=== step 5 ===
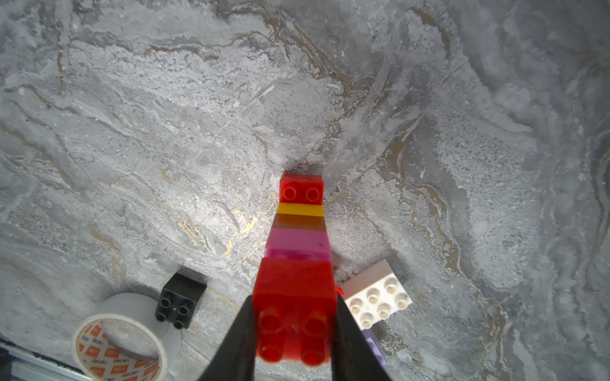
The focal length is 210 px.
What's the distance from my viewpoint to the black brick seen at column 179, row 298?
7 inches
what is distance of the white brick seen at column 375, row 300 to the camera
7 inches
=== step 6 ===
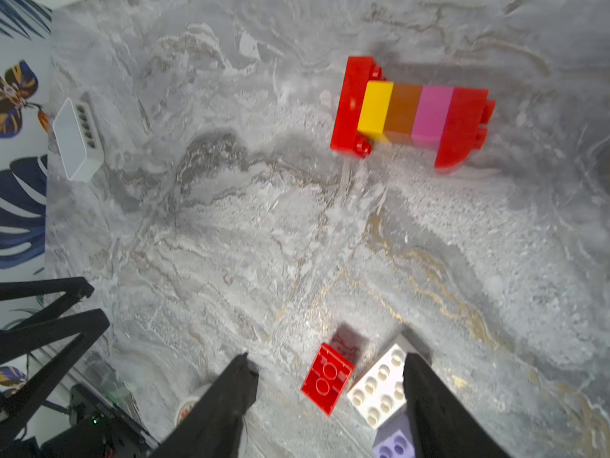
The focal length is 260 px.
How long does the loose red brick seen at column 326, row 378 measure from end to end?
2 inches
